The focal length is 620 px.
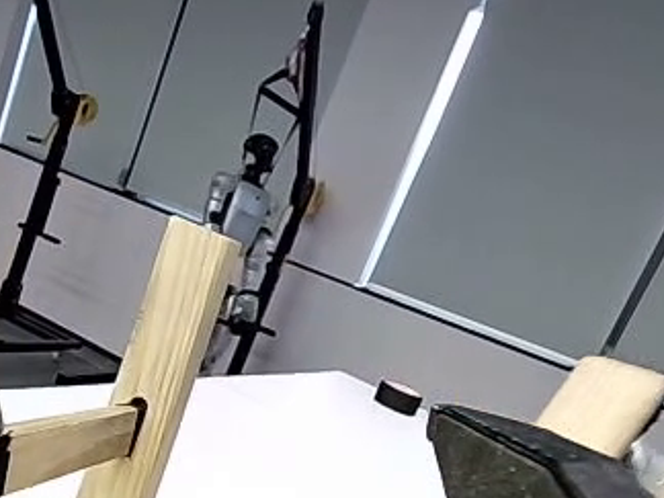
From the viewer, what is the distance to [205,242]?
24.8cm

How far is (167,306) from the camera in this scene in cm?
24.7

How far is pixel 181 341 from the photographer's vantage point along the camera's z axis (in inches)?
9.71

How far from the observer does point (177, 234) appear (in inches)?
9.83

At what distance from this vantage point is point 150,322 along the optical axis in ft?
0.813
